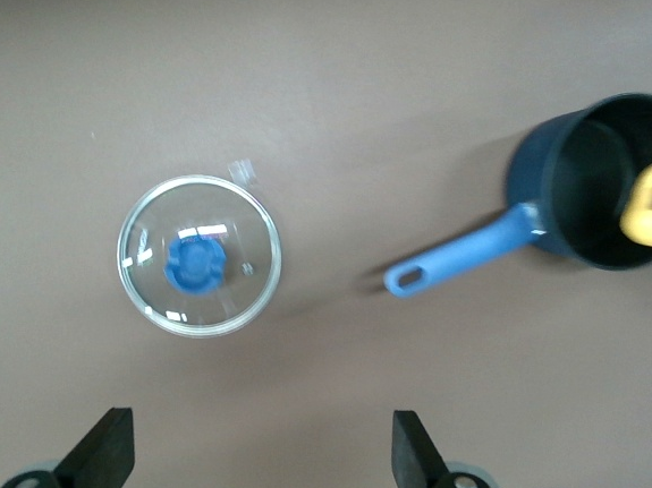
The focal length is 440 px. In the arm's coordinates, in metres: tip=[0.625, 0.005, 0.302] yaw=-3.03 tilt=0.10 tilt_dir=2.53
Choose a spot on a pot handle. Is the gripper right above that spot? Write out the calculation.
Pot handle: pixel (517, 228)
Spot straight below the gripper: (261, 265)
Gap right in the picture ≈ 0.242 m
Gap up in the picture ≈ 0.042 m
Picture right, in the arm's axes = (cos(yaw), sin(yaw)) = (cos(-3.03), sin(-3.03)) = (-0.994, -0.111)
Picture up, in the arm's axes = (-sin(yaw), cos(yaw)) = (0.111, -0.994)
Move = gap right × picture right + gap up × picture up = 0.242 × (-0.994, -0.111) + 0.042 × (0.111, -0.994) = (-0.236, -0.069) m
Target = tip + move = (0.625, 0.005) + (-0.236, -0.069) = (0.389, -0.064) m
Length of the move = √((-0.236)² + (-0.069)²) = 0.246 m
Lined up (within 0.02 m)? 0.246 ≥ 0.02, so no
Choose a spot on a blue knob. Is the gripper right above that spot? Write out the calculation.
Blue knob: pixel (196, 259)
Spot straight below the gripper: (261, 265)
Gap right in the picture ≈ -0.062 m
Gap up in the picture ≈ 0.017 m
Picture right, in the arm's axes = (cos(yaw), sin(yaw)) = (cos(-3.03), sin(-3.03)) = (-0.994, -0.111)
Picture up, in the arm's axes = (-sin(yaw), cos(yaw)) = (0.111, -0.994)
Move = gap right × picture right + gap up × picture up = -0.062 × (-0.994, -0.111) + 0.017 × (0.111, -0.994) = (0.064, -0.010) m
Target = tip + move = (0.625, 0.005) + (0.064, -0.010) = (0.689, -0.005) m
Length of the move = √(0.064² + (-0.010)²) = 0.065 m
Lined up (within 0.02 m)? 0.065 ≥ 0.02, so no
